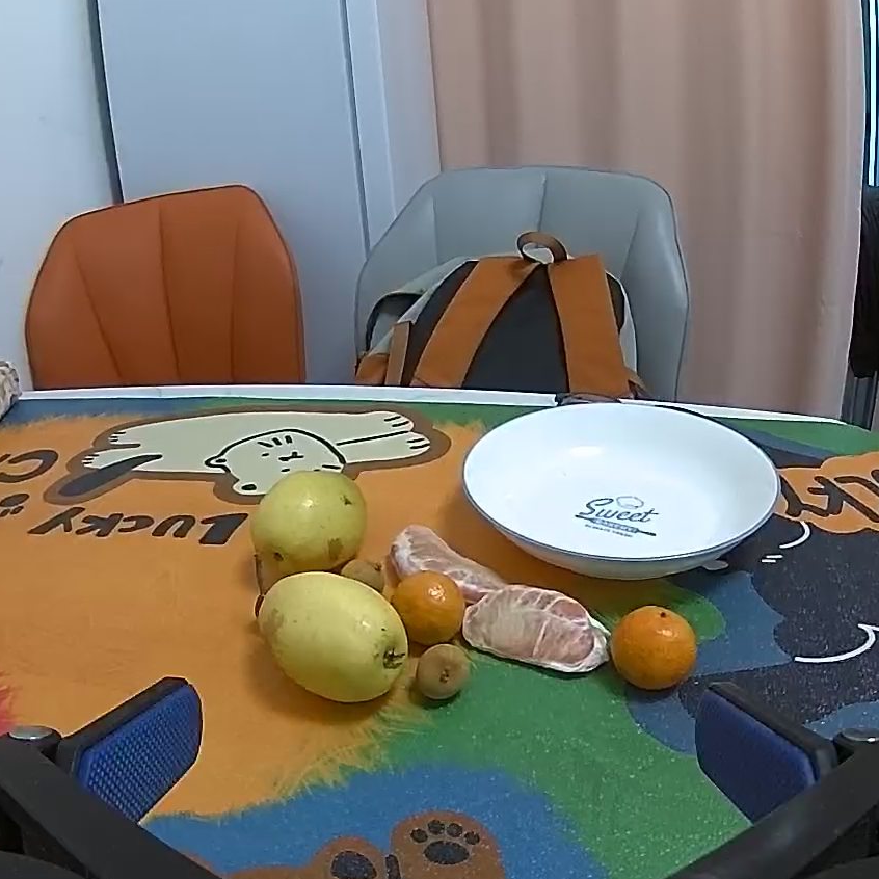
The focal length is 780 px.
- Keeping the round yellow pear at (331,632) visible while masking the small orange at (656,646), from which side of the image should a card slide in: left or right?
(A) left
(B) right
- B
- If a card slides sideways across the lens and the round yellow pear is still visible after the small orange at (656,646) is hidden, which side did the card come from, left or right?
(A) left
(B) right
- B
